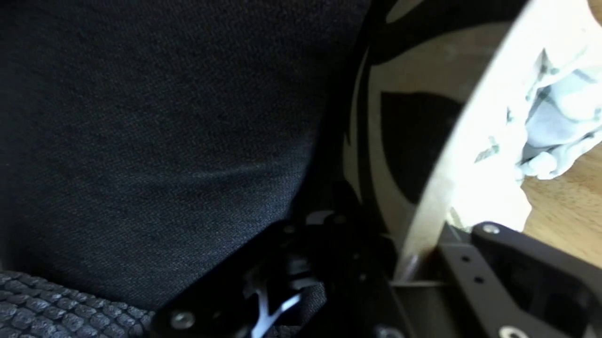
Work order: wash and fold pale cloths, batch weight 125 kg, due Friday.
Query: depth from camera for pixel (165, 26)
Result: Approximately 21 cm
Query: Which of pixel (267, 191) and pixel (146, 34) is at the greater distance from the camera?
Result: Pixel (267, 191)
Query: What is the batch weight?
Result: The batch weight is 125 kg.
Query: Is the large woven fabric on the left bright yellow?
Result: No, it's dark, nearly black.
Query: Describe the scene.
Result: A black gripper is at the edge of a curved, bowl-like object with a bold dark and cream pattern. Dark woven fabric fills much of the left side, with a bumpy grey textured material in the lower left corner. On the right, a crumpled pale cloth lies on a light wooden surface.
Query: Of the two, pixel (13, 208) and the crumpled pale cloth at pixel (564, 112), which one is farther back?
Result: Pixel (13, 208)
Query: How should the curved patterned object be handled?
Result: Grip it gently but securely by its rim, in case it is breakable.
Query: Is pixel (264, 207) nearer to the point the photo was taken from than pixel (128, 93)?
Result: No
